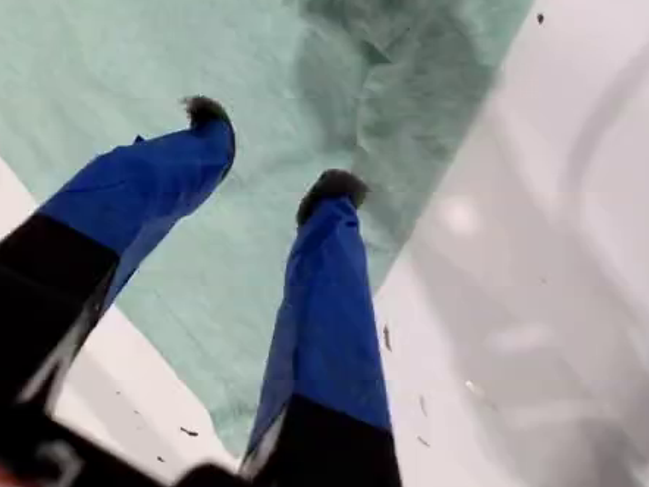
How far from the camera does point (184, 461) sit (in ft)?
1.242

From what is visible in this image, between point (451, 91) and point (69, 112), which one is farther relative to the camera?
point (69, 112)

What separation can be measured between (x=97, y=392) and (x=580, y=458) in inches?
9.82

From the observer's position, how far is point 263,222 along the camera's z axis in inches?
12.01

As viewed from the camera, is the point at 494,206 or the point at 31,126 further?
the point at 31,126

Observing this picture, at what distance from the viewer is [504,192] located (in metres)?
0.254

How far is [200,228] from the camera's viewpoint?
32.3 cm

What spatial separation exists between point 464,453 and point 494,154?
0.127m

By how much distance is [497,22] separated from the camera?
233 mm

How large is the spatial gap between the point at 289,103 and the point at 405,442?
15.1 centimetres

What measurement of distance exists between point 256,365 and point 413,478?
0.085 m

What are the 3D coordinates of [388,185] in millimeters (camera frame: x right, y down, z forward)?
(24, -22, 271)

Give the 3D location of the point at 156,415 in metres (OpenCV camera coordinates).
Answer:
(-0.088, 0.091, 0.377)

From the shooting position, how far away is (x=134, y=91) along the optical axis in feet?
1.021

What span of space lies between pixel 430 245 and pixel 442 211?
0.048 ft

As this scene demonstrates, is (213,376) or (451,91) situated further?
(213,376)

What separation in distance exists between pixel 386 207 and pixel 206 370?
133 millimetres

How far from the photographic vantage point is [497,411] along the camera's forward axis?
28.6 cm

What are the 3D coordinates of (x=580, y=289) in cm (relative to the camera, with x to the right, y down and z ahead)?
(8.9, 1.6, 25.4)

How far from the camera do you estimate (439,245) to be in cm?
27.2

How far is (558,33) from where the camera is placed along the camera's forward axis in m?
0.228
